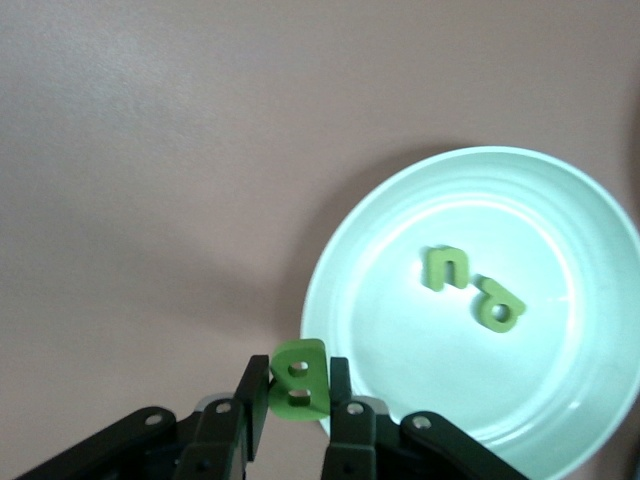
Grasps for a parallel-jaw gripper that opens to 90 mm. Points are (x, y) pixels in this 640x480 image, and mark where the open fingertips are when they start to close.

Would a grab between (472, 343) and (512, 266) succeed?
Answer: Yes

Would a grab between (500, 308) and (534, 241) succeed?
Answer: No

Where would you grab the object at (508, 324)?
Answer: [[467, 337], [515, 273]]

